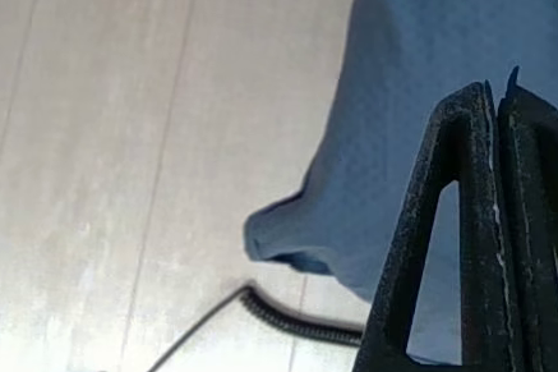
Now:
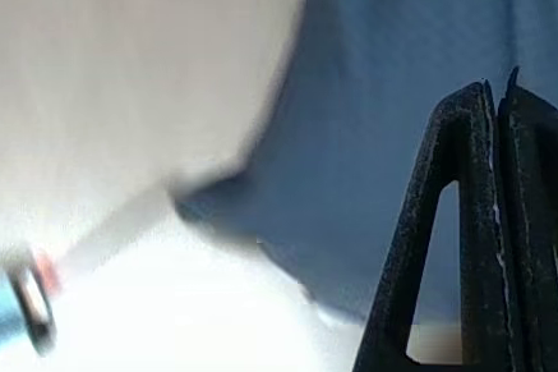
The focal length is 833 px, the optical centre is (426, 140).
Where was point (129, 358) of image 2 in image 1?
out of view
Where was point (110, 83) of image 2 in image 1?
[173, 182]
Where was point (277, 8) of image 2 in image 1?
[331, 92]
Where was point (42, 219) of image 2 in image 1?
[111, 325]
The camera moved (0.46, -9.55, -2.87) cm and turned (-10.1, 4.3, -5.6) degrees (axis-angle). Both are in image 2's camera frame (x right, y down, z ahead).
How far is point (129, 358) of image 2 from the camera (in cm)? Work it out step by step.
Same point in image 1: out of view, so can't triangulate
Estimated depth ≈ 108.0 cm
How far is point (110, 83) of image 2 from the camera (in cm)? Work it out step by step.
Same point in image 1: (173, 182)
Lens distortion: small
With the camera's turn undone = (173, 182) rotated by (10.1, -4.3, 5.6) degrees = (104, 5)
Disparity in y = 5 - 83 = -78 px
Pixels from centre = 5 - 140 = -135 px
Depth = (focal length · move down - pixels from centre · move ahead) / disparity = (833 · (-9.55) - (-135) · (-2.87)) / (-78) = (-7955.15 - 387.45) / (-78) = -8342.6 / (-78) = 107.0 cm
